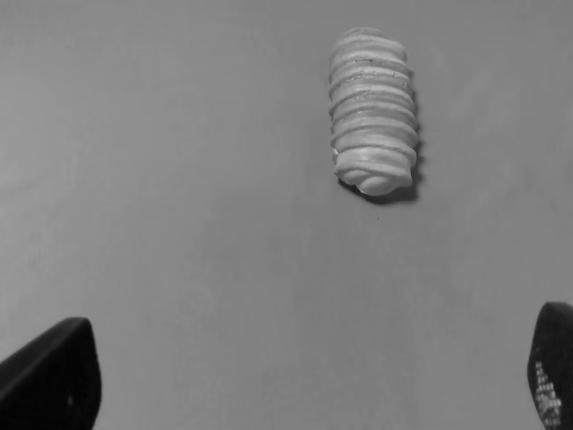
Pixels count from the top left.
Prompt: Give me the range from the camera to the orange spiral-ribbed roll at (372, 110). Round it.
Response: The orange spiral-ribbed roll at (372, 110) sits about 39cm away.

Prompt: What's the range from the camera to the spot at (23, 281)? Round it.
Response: It's roughly 38cm from the lens.

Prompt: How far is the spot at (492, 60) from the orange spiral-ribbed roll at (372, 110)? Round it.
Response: It comes to 15cm.

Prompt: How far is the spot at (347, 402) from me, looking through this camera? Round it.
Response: Somewhere near 33cm.

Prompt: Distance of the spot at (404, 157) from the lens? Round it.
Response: Around 38cm.

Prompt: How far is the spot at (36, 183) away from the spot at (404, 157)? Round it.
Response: Roughly 28cm in a straight line.

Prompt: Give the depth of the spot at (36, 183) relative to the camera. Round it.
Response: Around 42cm.

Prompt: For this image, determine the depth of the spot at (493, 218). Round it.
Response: About 40cm from the camera.

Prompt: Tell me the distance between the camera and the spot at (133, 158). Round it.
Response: Depth: 43cm.

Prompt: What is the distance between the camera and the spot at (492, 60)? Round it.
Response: The spot at (492, 60) sits about 47cm away.

